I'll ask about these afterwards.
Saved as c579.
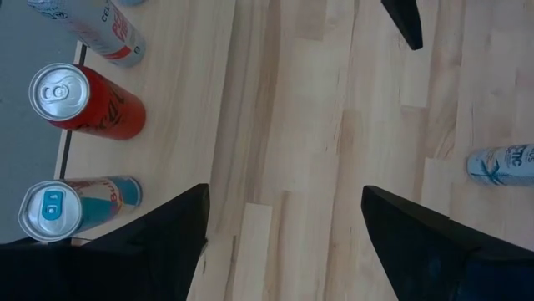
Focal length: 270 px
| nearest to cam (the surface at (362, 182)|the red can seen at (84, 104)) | the red can seen at (84, 104) |
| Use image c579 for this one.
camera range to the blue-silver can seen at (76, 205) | 23.2 cm |
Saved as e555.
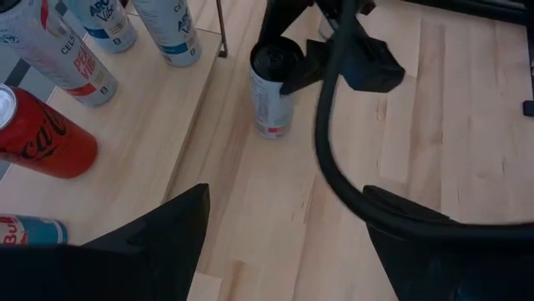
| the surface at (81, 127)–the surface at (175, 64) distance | 14.6 cm |
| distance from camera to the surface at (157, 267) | 6.1 cm |
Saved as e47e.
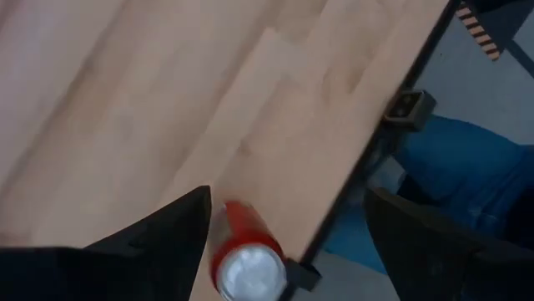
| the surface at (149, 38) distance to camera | 29.2 cm |
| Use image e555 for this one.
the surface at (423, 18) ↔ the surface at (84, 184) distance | 61.0 cm |
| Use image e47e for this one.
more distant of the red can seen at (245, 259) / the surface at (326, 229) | the surface at (326, 229) |
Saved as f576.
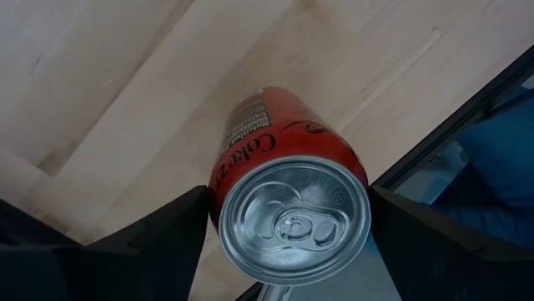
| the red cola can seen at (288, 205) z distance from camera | 9.4 cm |
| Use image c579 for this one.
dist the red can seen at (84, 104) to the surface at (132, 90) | 13.1 cm |
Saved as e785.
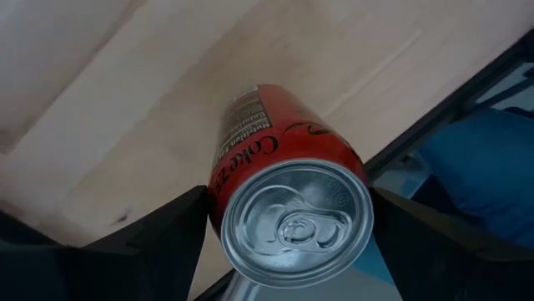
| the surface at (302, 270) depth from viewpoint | 10.0 cm |
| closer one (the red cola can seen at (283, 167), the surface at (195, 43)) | the red cola can seen at (283, 167) |
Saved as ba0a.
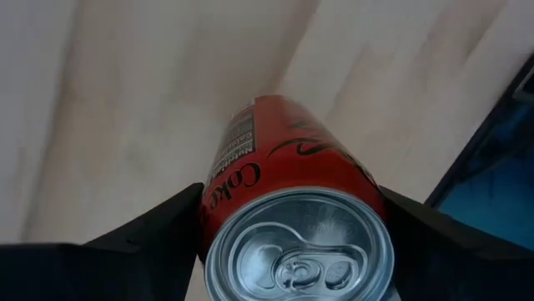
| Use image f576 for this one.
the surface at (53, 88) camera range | 18.9 cm |
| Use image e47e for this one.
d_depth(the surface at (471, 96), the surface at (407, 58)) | 103.0 cm |
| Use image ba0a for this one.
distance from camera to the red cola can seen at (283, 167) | 7.7 cm |
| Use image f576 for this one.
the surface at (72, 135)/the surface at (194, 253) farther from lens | the surface at (72, 135) |
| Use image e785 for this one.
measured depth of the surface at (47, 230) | 22.3 cm |
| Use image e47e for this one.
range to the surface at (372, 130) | 37.6 cm |
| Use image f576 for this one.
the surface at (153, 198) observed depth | 22.6 cm |
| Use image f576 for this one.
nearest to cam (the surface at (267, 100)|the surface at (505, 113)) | the surface at (267, 100) |
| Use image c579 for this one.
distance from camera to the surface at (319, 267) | 41.2 cm |
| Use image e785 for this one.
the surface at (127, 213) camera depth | 22.5 cm |
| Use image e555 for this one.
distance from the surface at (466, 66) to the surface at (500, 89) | 6.5 cm |
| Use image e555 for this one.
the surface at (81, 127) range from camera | 32.0 cm |
